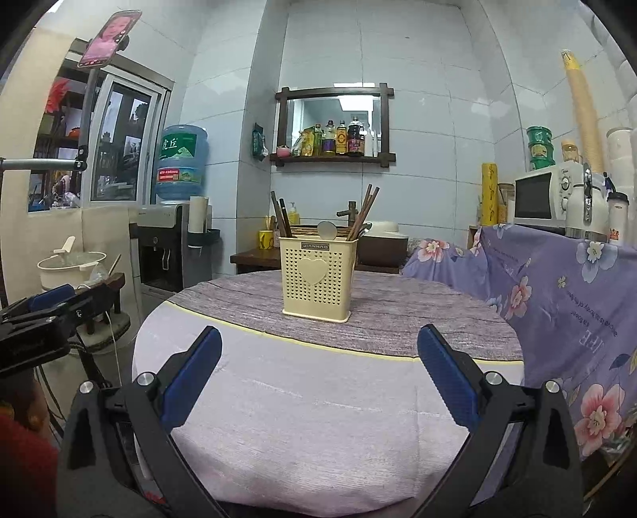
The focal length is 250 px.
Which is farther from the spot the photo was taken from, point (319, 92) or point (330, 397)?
That's point (319, 92).
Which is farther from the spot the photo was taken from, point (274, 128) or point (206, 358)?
That's point (274, 128).
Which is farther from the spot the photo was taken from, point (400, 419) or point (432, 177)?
That's point (432, 177).
